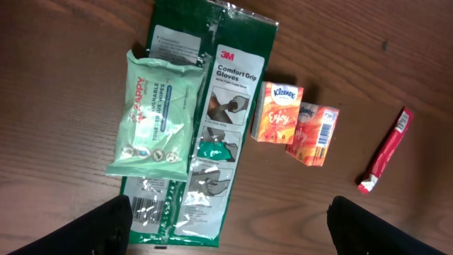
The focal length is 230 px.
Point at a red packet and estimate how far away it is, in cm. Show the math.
Position in the image: (393, 138)
Endpoints: (362, 192), (410, 110)
Apparent size = √((410 - 362)² + (192 - 110)²) = 95 px
Physical size ≈ 15.8 cm
Distance from the camera = focal length × physical size / apparent size = 230 × 15.8 / 95 = 38.3 cm
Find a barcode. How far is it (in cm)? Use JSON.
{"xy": [146, 207], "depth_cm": 27.4}
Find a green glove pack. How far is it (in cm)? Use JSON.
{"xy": [208, 35], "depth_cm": 25.4}
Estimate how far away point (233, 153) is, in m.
0.286
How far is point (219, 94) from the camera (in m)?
0.266
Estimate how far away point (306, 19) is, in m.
0.295
